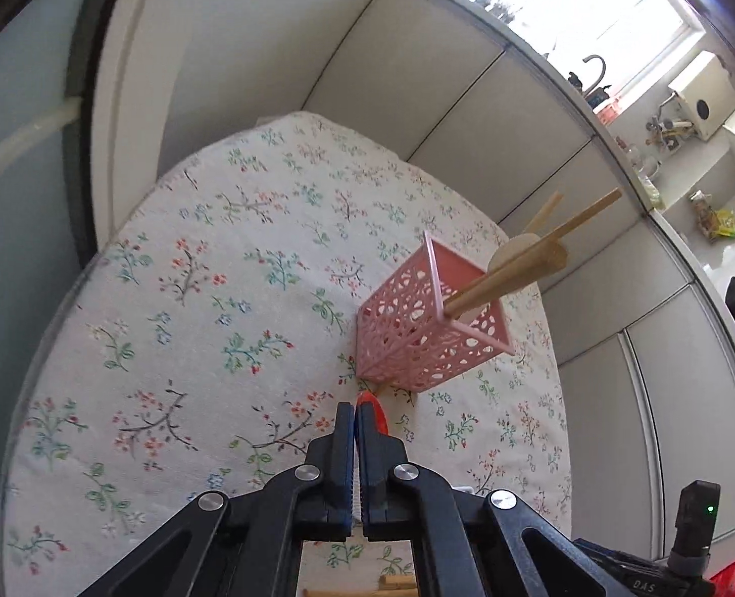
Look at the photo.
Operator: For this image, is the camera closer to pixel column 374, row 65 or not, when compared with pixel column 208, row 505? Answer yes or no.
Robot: No
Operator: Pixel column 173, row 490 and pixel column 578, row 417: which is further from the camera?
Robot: Pixel column 578, row 417
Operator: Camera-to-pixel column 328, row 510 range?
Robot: About 0.064 m
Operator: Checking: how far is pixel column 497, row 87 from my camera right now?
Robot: About 0.733 m
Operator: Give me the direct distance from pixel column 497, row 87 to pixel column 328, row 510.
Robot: About 1.058 m
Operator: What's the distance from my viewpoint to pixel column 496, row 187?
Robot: About 0.978 m
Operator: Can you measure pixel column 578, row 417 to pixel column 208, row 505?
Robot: About 1.084 m
